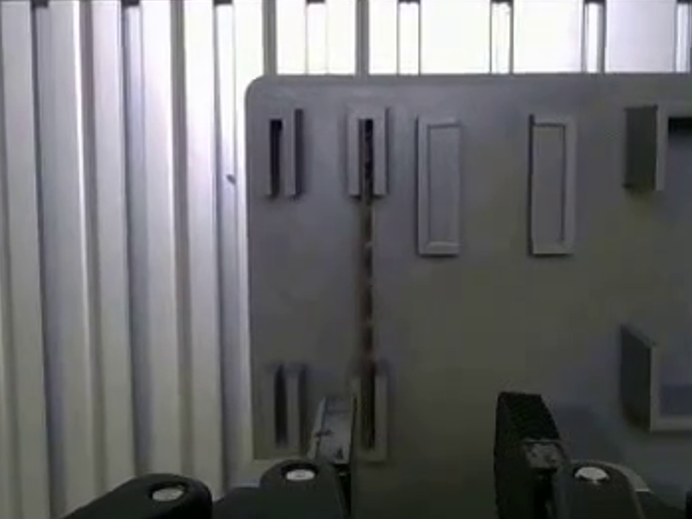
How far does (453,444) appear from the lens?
1.136ft

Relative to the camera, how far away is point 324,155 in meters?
0.33

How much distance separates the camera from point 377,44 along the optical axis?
1.079 feet

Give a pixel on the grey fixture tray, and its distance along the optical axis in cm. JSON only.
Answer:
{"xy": [587, 323], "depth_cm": 33.5}

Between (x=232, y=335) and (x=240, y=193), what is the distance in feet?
0.21

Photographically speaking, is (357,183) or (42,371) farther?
(42,371)

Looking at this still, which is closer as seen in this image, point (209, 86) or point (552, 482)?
point (552, 482)

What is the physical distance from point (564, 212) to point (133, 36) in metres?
0.20

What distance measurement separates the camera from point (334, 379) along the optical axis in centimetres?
34.2

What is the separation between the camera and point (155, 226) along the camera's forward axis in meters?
0.34

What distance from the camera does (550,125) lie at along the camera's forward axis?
0.32 m

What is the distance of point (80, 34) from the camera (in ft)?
1.10

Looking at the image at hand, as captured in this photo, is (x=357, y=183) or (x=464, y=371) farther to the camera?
(x=464, y=371)

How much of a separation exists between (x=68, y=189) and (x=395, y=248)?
145mm

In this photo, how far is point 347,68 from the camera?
1.085 feet

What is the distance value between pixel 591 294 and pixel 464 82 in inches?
4.14

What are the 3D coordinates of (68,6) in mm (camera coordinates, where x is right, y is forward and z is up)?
(-119, 333, 109)

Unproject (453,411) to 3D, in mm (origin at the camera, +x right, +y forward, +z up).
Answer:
(47, 344, -66)
